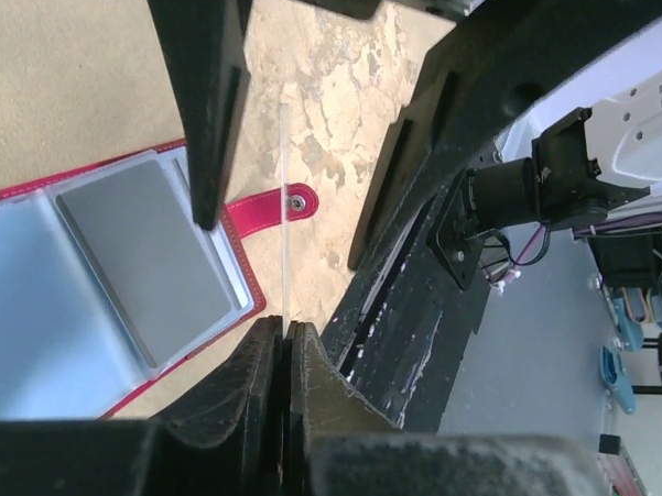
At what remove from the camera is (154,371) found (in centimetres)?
21.1

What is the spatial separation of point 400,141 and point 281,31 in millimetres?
225

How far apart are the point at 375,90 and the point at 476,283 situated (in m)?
0.212

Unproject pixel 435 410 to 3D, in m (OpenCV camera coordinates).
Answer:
(0.085, 0.133, 0.389)

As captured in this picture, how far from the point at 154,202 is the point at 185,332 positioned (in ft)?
0.210

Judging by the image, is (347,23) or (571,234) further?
(571,234)

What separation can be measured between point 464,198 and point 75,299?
1.221 ft

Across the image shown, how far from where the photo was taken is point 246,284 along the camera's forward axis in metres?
0.260

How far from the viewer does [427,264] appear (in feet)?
1.380

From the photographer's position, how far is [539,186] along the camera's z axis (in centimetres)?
42.6

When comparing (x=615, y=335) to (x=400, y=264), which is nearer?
(x=400, y=264)

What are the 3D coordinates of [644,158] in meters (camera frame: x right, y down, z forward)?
(0.229, -0.065, 0.355)

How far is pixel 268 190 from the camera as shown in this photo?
295 mm

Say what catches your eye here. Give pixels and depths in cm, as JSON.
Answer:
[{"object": "grey card", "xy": [142, 254], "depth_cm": 21.5}]

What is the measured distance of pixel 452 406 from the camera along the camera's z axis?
41.0 centimetres

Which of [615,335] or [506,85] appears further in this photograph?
[615,335]

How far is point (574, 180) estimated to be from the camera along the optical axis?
0.394 metres

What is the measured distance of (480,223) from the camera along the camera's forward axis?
468mm
